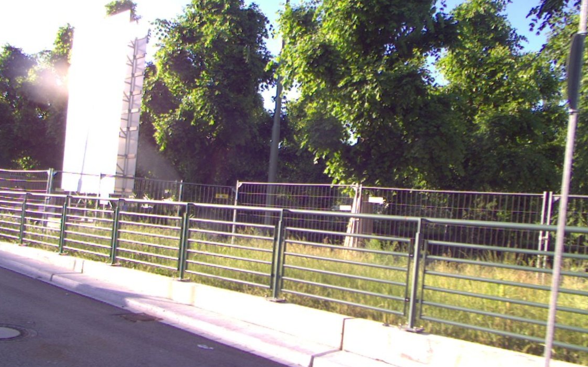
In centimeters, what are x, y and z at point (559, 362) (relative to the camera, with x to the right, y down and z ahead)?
(252, 164, 492)

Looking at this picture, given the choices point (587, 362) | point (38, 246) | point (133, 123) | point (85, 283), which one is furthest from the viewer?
point (133, 123)

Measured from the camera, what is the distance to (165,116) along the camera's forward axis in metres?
17.5

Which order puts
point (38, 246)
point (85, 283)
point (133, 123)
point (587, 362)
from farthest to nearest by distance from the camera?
point (133, 123)
point (38, 246)
point (85, 283)
point (587, 362)

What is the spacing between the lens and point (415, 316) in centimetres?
580

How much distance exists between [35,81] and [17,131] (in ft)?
9.24

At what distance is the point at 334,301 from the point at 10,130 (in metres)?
27.5

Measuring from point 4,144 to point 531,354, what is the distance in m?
29.2

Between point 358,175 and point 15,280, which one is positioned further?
point 358,175

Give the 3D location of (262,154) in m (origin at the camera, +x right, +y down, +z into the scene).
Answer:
(-1.23, -1.08, 20.65)

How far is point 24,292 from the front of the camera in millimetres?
8025

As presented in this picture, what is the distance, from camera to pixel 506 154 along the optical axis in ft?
60.1

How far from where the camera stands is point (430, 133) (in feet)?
42.9

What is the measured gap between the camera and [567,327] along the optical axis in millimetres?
4818

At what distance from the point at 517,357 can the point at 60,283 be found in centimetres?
758

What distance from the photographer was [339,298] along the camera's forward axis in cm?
703

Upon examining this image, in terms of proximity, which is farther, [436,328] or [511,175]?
[511,175]

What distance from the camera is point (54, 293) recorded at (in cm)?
826

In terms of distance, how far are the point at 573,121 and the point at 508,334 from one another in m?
2.01

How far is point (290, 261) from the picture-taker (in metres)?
7.95

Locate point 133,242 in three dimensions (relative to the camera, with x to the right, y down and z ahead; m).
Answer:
(-3.45, 1.23, 10.97)

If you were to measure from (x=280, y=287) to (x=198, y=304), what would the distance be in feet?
4.25

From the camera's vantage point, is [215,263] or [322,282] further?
[215,263]
